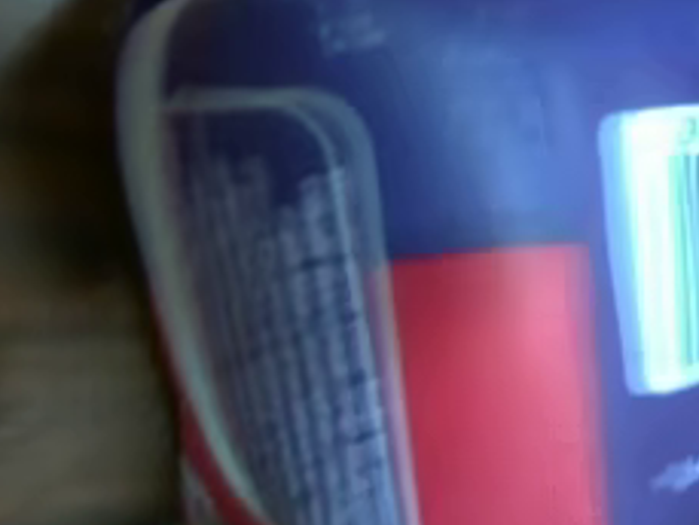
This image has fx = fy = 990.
How far does the camera sit from the point at column 254, row 96?
A) 6.7 cm B) 14.5 cm C) 31.6 cm
Answer:
A
Is the point at column 59, row 401 in front of the point at column 160, row 71, as seen from the camera?
A) Yes B) No
Answer:
B
Give me the depth of the point at column 38, row 297.
A) 10.6 cm B) 15.4 cm C) 7.3 cm
Answer:
A
Pick the farther one: the point at column 59, row 257 or the point at column 520, row 129.
A) the point at column 59, row 257 B) the point at column 520, row 129
Answer:
A
How far does the point at column 386, row 318 lie from the point of view of this shot?
A) 6.5 cm B) 3.6 cm
Answer:
A
Estimate how far the point at column 38, row 297 lies from the point at column 520, row 129 in the physical scene.
A) 12.6 cm B) 6.2 cm
Answer:
B
How far is the point at column 59, row 257 away from the point at column 386, row 318?
A) 37.4 cm B) 9.9 cm C) 19.2 cm D) 5.1 cm
Answer:
D
Length of the straight line joining the point at column 254, row 96 and the point at column 160, row 71 (cm)?
Answer:
1.2 cm
